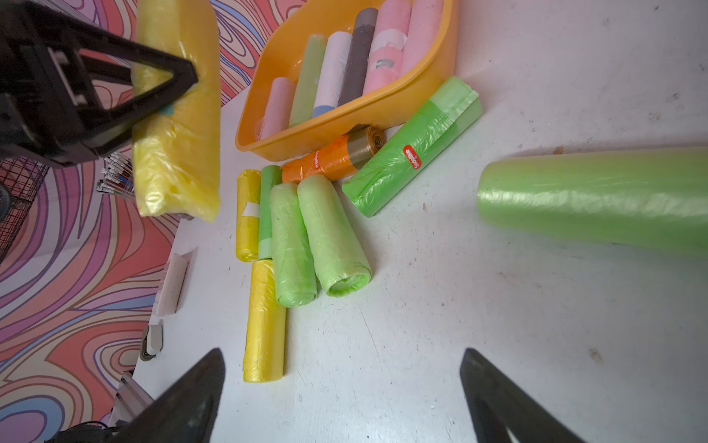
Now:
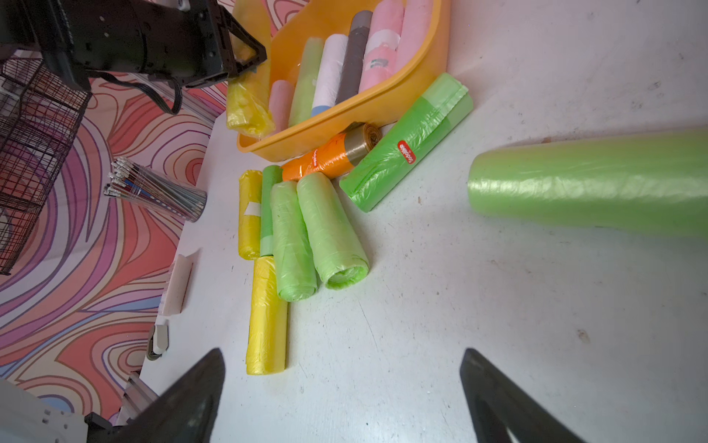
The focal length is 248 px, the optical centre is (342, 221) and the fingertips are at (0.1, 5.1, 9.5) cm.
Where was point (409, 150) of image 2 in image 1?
[415, 155]
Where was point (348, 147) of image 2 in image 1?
[351, 149]
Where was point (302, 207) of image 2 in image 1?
[302, 211]
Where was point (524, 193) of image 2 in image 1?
[538, 206]
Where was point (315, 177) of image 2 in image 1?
[317, 180]
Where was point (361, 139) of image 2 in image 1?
[365, 142]
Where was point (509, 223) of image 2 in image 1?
[519, 234]
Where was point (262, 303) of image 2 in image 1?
[260, 308]
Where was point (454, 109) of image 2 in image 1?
[463, 114]
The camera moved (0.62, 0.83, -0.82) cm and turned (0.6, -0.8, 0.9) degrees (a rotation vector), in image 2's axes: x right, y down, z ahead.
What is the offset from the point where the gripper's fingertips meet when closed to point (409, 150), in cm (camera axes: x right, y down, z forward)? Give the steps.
In image 1: (415, 155)
Lens distortion: small
Corrected for the turn = (415, 155) rotated by (-0.6, 0.8, -0.9) degrees = (418, 156)
Shift in x = 418 - 409 = 9 px, too small to triangulate
Estimated depth ≈ 25.0 cm
Right of the camera ≈ 6.8 cm
Down from the camera ≈ -6.7 cm
Offset = (right, down, depth) - fingertips = (6.8, -6.7, 25.0) - (0.1, 5.1, 9.5) = (6.7, -11.8, 15.5) cm
Between the fingers? no
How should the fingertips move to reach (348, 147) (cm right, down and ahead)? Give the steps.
In image 1: (351, 149)
Lens distortion: small
Corrected for the turn = (351, 149) rotated by (-0.6, 0.8, -0.9) degrees = (353, 152)
Shift in x = 353 - 348 = 5 px, too small to triangulate
Estimated depth ≈ 29.7 cm
Right of the camera ≈ 0.8 cm
Down from the camera ≈ -8.3 cm
Offset = (right, down, depth) - fingertips = (0.8, -8.3, 29.7) - (0.1, 5.1, 9.5) = (0.7, -13.4, 20.2) cm
Between the fingers? no
